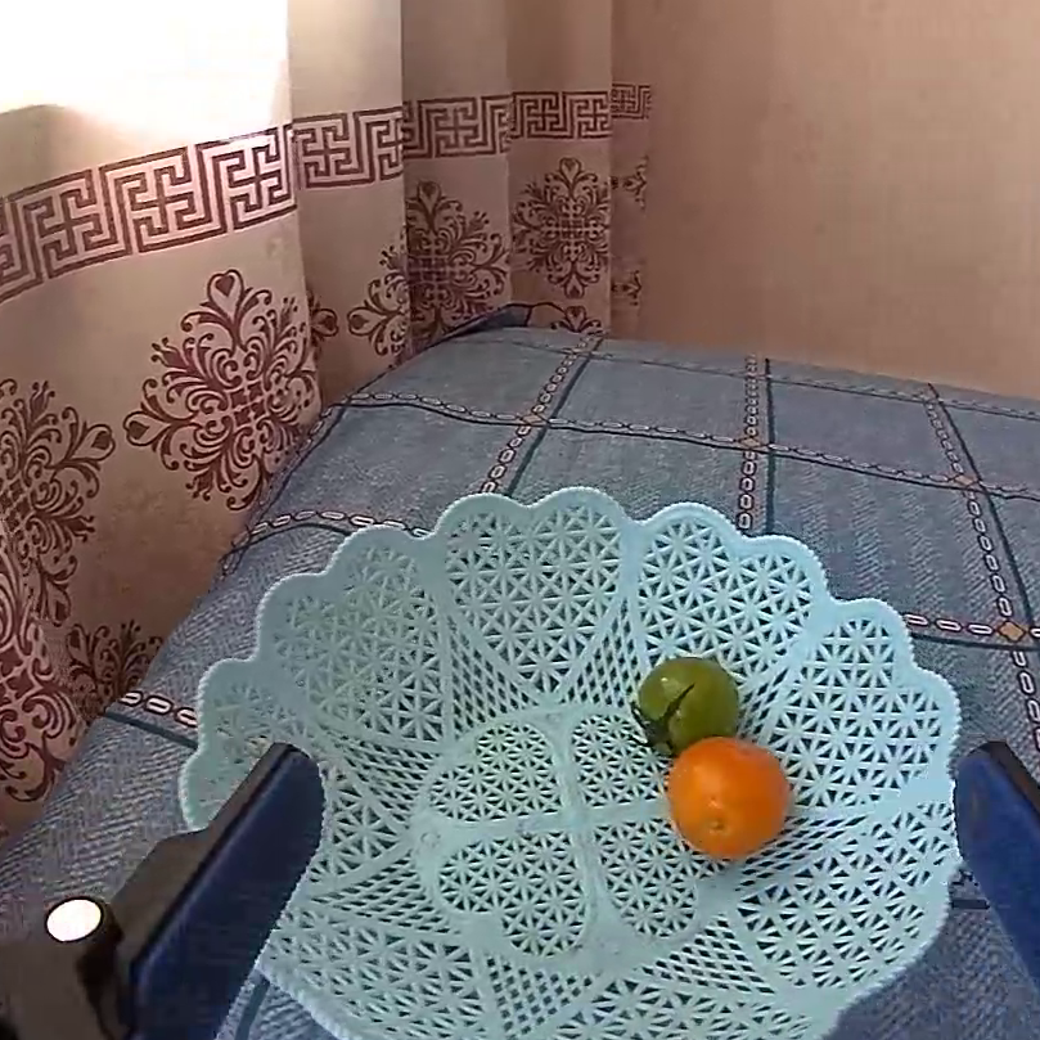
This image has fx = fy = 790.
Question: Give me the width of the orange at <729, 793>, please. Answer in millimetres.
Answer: approximately 35 millimetres

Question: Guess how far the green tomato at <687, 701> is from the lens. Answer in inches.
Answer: approximately 9.7 inches

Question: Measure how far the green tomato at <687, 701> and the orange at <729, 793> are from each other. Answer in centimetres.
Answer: approximately 4.2 centimetres

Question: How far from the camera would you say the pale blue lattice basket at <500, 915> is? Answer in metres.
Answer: approximately 0.205 metres

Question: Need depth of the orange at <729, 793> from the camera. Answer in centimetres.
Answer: approximately 20.9 centimetres

